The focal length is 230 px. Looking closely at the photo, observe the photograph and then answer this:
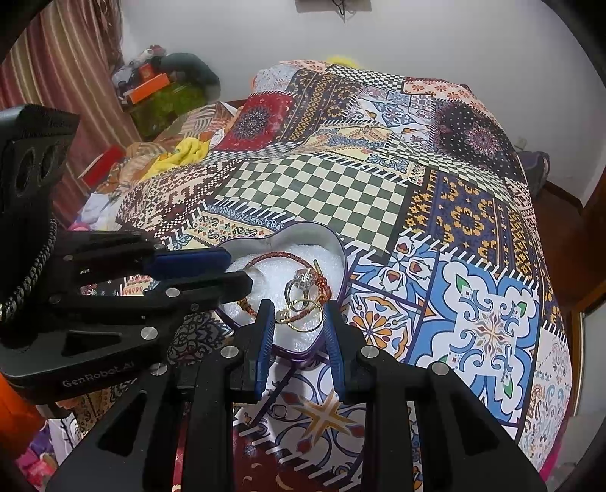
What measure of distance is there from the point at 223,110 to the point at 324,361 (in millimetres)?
1059

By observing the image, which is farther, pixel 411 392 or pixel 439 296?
pixel 439 296

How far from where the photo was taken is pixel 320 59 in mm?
1035

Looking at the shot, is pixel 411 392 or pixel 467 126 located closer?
pixel 411 392

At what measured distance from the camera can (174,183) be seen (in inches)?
11.74

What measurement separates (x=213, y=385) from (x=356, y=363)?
0.161ft

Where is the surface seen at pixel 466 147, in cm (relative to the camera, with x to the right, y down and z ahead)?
(39.2, -23.7, 39.0)

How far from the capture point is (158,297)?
0.305 ft

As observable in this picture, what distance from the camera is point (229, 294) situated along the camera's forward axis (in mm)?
129

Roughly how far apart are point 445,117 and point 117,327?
70.0cm

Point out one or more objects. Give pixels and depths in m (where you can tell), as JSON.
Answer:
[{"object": "stone-set silver ring", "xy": [303, 280]}, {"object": "red braided bracelet", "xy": [276, 256]}, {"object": "thin gold ring", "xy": [305, 316]}, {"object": "purple heart-shaped tin", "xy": [339, 242], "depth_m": 0.163}, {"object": "bedspread", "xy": [474, 322], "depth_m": 0.137}]

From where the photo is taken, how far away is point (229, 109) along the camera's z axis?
85.3 cm

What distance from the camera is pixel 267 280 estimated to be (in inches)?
6.24

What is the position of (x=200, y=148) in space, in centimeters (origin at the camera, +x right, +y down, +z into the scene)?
(-27.6, -29.7, 59.9)

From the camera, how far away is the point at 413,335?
14.4cm

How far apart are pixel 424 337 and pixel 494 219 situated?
0.172m

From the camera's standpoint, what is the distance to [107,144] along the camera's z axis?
1177 mm

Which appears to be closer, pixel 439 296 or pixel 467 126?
pixel 439 296
